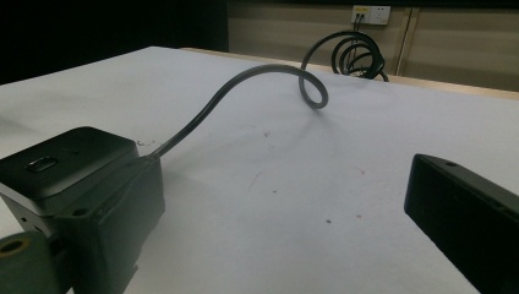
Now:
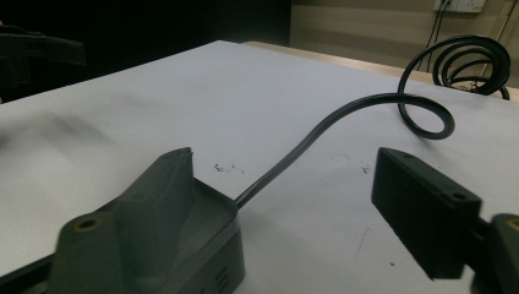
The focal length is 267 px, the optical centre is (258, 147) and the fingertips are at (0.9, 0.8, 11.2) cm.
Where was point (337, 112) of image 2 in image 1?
[233, 79]
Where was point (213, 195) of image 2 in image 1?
[116, 138]
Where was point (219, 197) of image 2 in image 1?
[119, 139]
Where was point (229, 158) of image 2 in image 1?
[150, 136]
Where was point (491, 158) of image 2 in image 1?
[362, 119]
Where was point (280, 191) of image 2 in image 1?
[192, 154]
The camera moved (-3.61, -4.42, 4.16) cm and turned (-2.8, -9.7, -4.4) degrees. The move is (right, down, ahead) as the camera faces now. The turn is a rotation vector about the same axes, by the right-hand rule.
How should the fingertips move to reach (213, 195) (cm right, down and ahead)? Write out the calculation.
Match in image 1: (116, 138)
Lens distortion: small
Without the rotation = (116, 138) rotated by (2.8, 9.7, 4.4) degrees = (171, 117)
Parallax in y = 117 − 195 = -78 px
Pixels from centre = 117 − 147 = -30 px
Depth = (focal length × move down − pixels from centre × move ahead) / parallax = (267 × (-4.42) − (-30) × 4.16) / (-78) = (-1180.14 − (-124.8)) / (-78) = -1055.34 / (-78) = 13.5 cm
Right of the camera = (x − centre x) × depth / focal length = (213 − 258) × 13.5 / 267 = -2.3 cm
Down from the camera = (y − centre y) × depth / focal length = (195 − 147) × 13.5 / 267 = 2.4 cm
From the fingertips = (right, down, depth) − fingertips = (-2.3, 2.4, 13.5) − (0.9, 0.8, 11.2) = (-3.2, 1.6, 2.3) cm
Would the fingertips close on that exact spot? no
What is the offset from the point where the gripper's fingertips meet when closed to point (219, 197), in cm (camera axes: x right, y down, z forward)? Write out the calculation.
Match in image 1: (119, 139)
Lens distortion: small
Without the rotation = (119, 139) rotated by (2.8, 9.7, 4.4) degrees = (173, 119)
Parallax in y = 119 − 197 = -78 px
Pixels from centre = 119 − 147 = -28 px
Depth = (focal length × move down − pixels from centre × move ahead) / parallax = (267 × (-4.42) − (-28) × 4.16) / (-78) = (-1180.14 − (-116.48)) / (-78) = -1063.66 / (-78) = 13.6 cm
Right of the camera = (x − centre x) × depth / focal length = (219 − 258) × 13.6 / 267 = -2.0 cm
Down from the camera = (y − centre y) × depth / focal length = (197 − 147) × 13.6 / 267 = 2.5 cm
From the fingertips = (right, down, depth) − fingertips = (-2.0, 2.5, 13.6) − (0.9, 0.8, 11.2) = (-2.9, 1.7, 2.4) cm
Would the fingertips close on that exact spot? no
